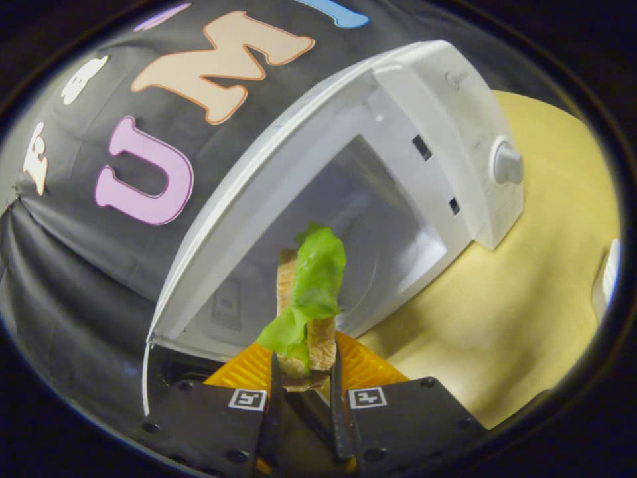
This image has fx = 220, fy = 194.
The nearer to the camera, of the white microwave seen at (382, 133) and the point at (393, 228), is the white microwave seen at (382, 133).
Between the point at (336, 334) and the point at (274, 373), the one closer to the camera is the point at (274, 373).
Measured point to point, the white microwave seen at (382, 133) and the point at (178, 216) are 54.5 centimetres apart.
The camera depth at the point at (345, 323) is 25.9 centimetres.
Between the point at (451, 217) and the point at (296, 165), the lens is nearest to the point at (296, 165).
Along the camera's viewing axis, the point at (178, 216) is 47.3 centimetres out.
